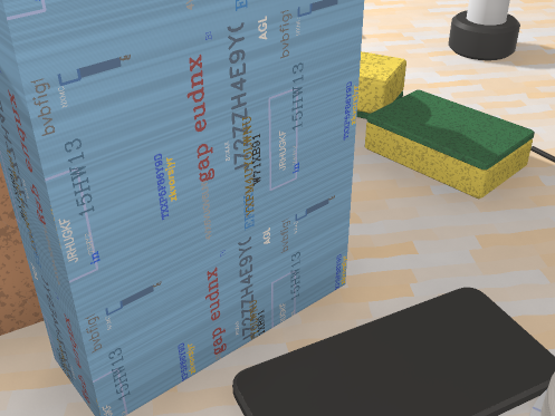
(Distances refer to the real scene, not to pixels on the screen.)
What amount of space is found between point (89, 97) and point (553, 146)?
16.94 inches

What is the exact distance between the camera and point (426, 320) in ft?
1.22

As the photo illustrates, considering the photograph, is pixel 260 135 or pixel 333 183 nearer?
pixel 260 135

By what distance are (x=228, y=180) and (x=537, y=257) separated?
23.5 centimetres

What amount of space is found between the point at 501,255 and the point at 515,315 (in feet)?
0.18

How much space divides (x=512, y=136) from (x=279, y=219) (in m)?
0.24

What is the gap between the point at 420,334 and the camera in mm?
364

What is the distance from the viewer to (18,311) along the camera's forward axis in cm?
37.3

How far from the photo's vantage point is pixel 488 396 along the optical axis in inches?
12.96

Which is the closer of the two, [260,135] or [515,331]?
[260,135]

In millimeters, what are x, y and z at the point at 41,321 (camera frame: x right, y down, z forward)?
(-138, 66, 384)

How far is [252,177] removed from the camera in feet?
1.02

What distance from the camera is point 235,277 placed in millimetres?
336

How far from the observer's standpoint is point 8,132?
0.26m

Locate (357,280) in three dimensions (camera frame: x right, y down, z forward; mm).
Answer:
(50, 45, 412)

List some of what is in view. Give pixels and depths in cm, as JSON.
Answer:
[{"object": "box", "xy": [170, 132], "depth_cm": 26.8}, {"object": "sponge", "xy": [449, 142], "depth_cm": 49.2}, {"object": "phone", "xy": [395, 381], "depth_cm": 33.7}]

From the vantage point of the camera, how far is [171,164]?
0.28m
